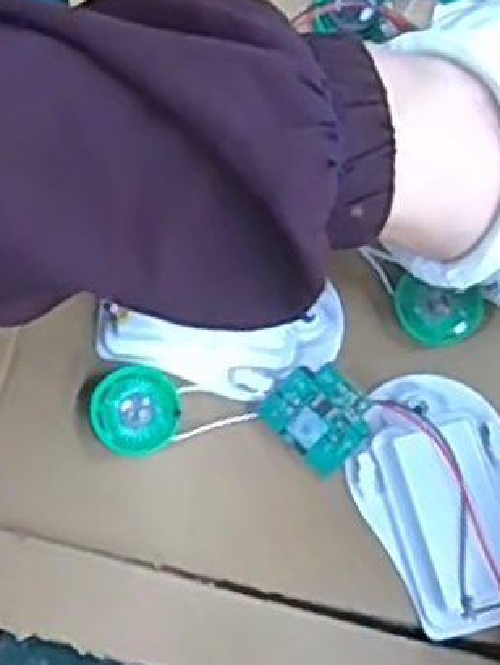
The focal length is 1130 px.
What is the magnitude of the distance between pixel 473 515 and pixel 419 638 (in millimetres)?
43

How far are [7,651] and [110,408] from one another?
0.268 feet

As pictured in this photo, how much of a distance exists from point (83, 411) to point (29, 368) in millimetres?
23

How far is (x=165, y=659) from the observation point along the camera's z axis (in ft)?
1.14

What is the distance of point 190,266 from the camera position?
10.62 inches

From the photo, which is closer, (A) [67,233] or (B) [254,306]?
(A) [67,233]

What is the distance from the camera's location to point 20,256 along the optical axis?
25.5cm

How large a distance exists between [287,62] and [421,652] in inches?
7.57

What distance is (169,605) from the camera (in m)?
0.35

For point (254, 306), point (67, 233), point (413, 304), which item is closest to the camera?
point (67, 233)

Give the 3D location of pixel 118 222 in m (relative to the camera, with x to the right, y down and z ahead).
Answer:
(-0.030, -0.026, 0.258)

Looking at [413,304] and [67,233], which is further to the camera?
[413,304]

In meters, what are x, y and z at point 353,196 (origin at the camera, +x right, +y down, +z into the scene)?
(0.025, -0.033, 0.270)

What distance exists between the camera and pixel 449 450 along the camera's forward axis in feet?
1.17

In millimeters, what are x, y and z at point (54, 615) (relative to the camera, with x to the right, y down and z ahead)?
(-60, 86, 349)

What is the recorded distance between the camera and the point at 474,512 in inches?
13.84

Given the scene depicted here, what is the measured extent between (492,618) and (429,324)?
9.6cm

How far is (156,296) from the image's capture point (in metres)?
0.27

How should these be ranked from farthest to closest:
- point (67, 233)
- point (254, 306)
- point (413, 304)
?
1. point (413, 304)
2. point (254, 306)
3. point (67, 233)

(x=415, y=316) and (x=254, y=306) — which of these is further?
(x=415, y=316)

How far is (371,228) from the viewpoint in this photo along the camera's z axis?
11.05 inches

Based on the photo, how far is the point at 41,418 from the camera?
1.219ft

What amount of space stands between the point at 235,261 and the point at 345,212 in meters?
0.03
